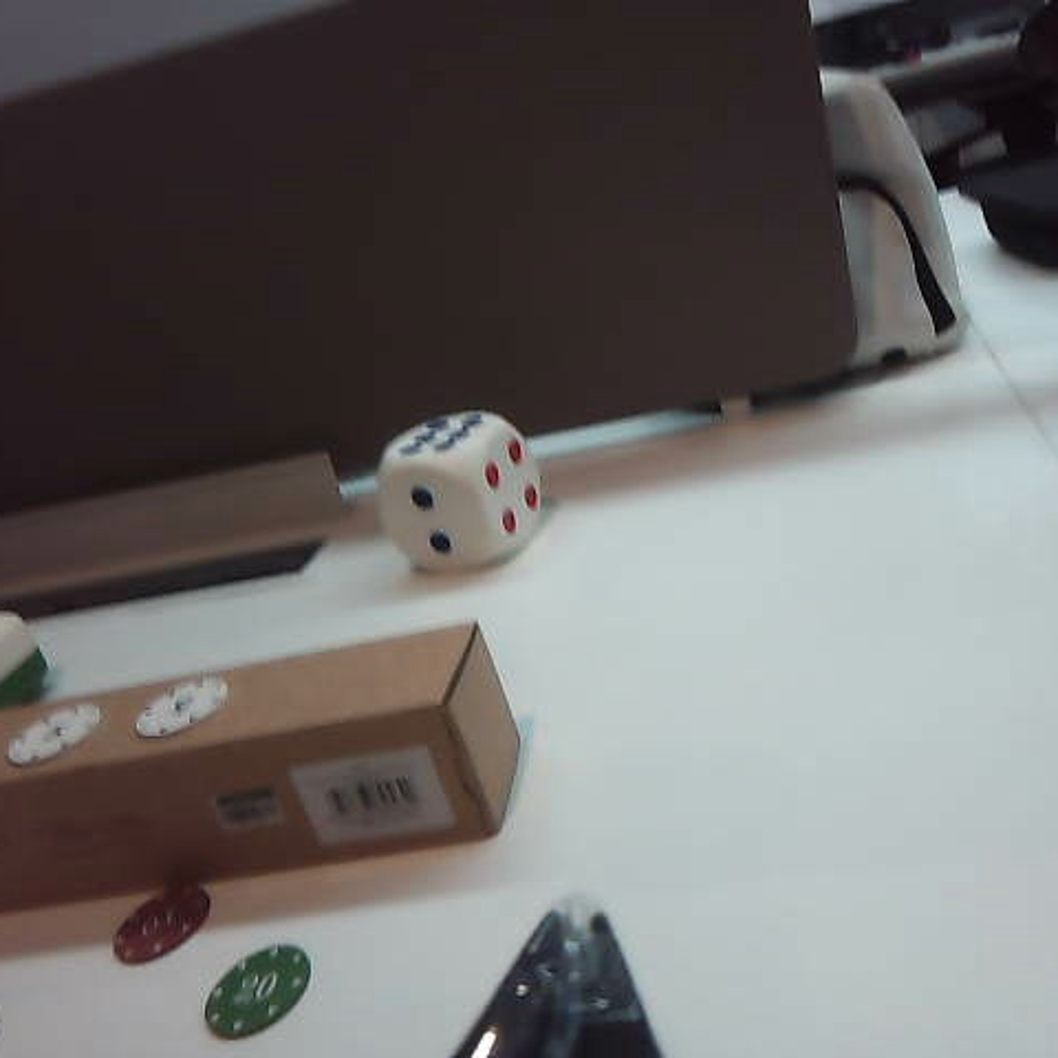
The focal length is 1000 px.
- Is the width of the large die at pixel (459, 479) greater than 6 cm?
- yes
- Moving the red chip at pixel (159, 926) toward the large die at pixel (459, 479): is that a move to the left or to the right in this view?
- right
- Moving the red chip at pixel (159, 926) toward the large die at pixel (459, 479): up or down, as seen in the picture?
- up
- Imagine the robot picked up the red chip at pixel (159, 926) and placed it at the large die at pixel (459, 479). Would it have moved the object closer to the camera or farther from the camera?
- farther
